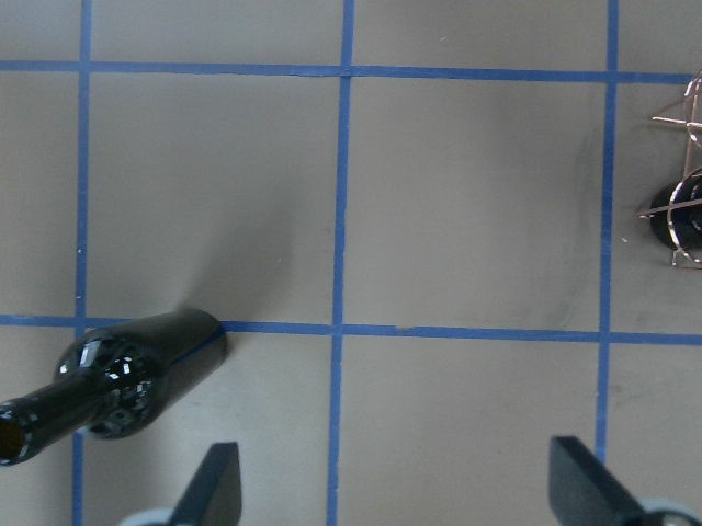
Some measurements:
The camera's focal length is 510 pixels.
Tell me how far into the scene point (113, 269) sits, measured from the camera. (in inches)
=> Its depth is about 18.7 in.
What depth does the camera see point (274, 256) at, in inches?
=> About 18.5 in from the camera.
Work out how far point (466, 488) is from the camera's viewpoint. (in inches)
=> That's 18.5 in.
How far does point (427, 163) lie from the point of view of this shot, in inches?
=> Looks like 18.4 in.
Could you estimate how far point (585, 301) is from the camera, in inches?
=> Roughly 18.3 in.
